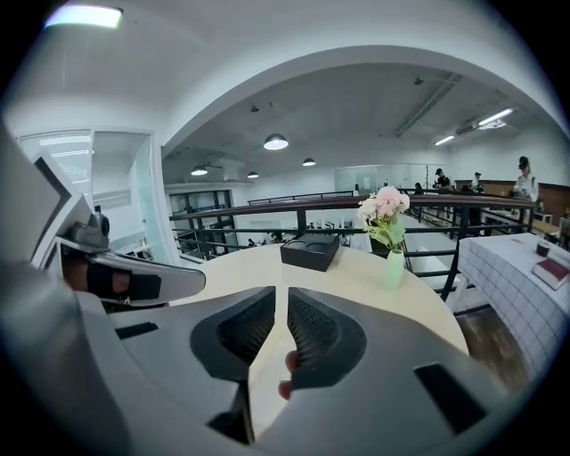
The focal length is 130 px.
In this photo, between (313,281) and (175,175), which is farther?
(175,175)

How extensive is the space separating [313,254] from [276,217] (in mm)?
5497

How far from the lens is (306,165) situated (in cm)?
480.9

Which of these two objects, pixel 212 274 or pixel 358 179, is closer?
pixel 212 274

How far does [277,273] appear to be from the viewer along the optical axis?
495mm

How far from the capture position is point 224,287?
0.433 metres

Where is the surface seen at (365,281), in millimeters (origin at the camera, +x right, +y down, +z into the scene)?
(264, 186, 371)

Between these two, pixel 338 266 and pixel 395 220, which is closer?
pixel 395 220

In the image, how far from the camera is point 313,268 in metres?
0.487

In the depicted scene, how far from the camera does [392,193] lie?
10.52 inches

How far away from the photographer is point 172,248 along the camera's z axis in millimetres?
1704

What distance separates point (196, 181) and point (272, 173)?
315.0cm

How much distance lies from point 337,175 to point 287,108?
338.1 centimetres

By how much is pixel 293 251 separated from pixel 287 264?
2.86 inches

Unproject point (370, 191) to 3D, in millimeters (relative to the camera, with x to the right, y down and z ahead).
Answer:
(3472, -1310, 4739)

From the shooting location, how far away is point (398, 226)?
277 mm

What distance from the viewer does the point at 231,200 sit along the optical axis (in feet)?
19.489

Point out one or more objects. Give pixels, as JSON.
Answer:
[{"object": "black glasses case", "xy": [311, 251]}]
